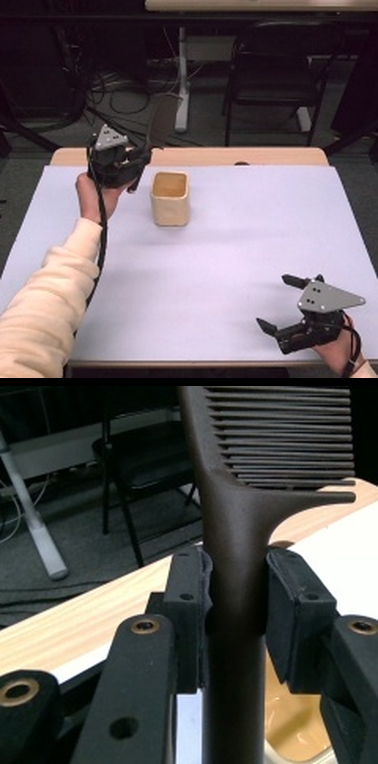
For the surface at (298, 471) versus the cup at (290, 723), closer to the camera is the surface at (298, 471).
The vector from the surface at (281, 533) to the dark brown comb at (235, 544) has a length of 0.38 meters.
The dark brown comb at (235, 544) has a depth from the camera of 0.10 meters.
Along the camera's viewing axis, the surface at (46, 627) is 0.38 meters out.
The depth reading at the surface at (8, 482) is 1.75 meters.
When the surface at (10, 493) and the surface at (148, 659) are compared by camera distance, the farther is the surface at (10, 493).
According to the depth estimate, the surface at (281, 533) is 0.45 meters from the camera.
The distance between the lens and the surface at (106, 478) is 1.24 meters.
